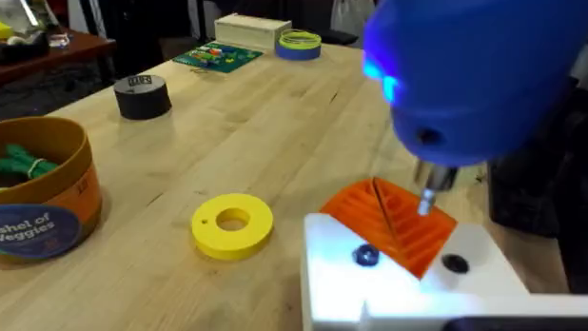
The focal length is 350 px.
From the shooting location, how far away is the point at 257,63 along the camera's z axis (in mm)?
837

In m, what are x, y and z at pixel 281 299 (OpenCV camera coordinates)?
(-0.012, 0.124, 0.318)

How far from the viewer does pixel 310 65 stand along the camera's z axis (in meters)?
0.838

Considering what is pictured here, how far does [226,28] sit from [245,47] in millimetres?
86

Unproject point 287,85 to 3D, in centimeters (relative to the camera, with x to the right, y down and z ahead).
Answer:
(-1.3, -16.9, 73.3)

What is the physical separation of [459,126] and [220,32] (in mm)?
988

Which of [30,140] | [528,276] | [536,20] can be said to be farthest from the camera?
[30,140]

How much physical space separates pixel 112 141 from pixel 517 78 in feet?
1.848

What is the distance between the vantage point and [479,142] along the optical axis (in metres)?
0.082

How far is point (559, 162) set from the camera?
386 millimetres

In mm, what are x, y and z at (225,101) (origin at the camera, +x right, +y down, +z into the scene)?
(-131, -122, 658)

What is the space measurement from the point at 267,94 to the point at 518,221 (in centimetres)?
46.9

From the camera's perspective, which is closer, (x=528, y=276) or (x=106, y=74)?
(x=528, y=276)

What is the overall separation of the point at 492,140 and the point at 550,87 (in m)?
0.015

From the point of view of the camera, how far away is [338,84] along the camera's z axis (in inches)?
29.44

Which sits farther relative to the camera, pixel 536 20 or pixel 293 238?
pixel 293 238

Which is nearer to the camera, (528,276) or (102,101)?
(528,276)

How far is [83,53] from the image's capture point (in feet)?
3.980

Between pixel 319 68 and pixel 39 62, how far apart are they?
0.928m

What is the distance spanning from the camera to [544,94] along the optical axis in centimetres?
7.5

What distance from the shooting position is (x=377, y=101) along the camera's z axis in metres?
0.681

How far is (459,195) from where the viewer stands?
17.80 inches

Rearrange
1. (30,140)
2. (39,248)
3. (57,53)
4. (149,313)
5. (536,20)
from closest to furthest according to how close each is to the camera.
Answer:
1. (536,20)
2. (149,313)
3. (39,248)
4. (30,140)
5. (57,53)
